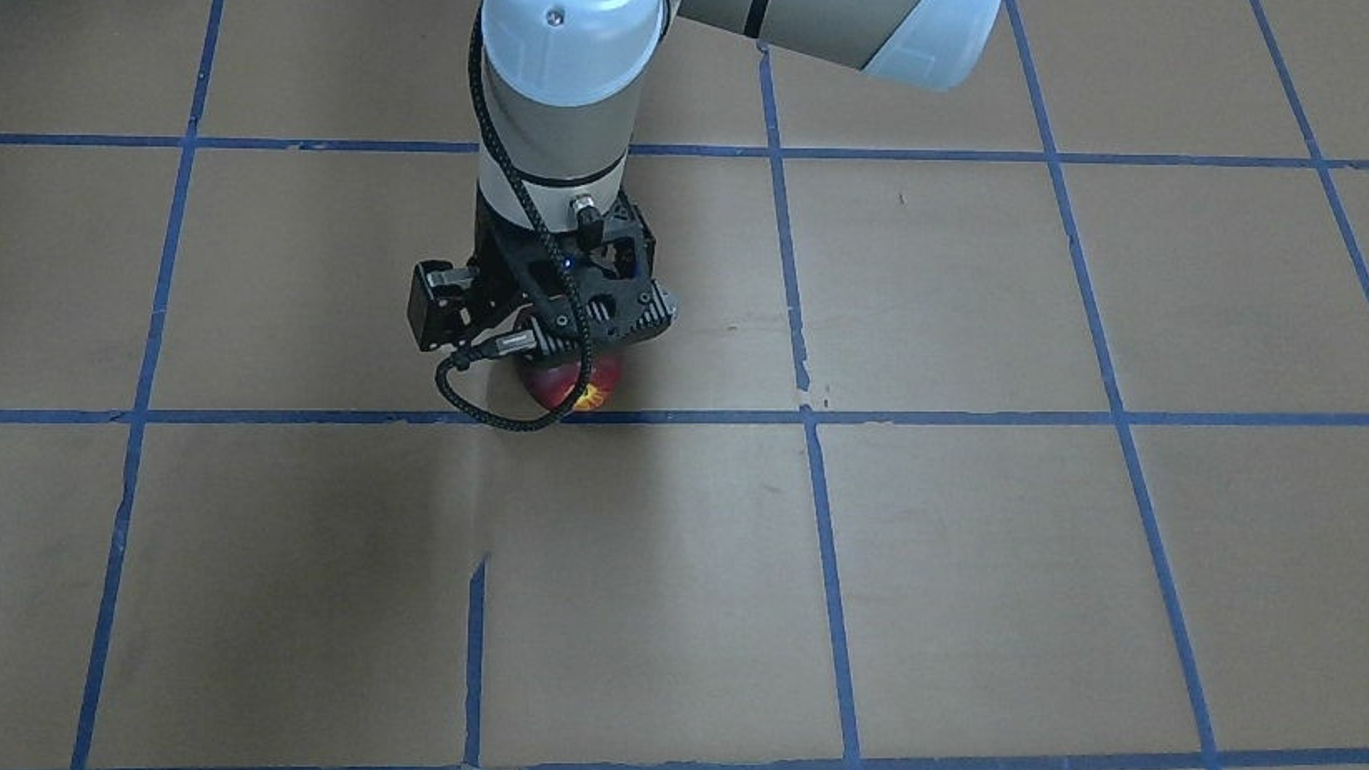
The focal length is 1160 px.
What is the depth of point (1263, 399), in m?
0.891
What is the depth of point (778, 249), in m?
0.937
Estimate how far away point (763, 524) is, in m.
0.824
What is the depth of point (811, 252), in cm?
93.8
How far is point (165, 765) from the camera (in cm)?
72.9
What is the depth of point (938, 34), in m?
0.552
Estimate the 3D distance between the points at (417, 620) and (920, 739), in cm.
33.9
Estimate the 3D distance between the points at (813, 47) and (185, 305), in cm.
54.5
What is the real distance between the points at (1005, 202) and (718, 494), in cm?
36.1
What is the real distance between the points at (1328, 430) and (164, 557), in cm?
85.8
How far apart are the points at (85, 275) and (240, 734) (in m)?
0.367
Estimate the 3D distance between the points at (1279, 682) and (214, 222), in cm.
83.9
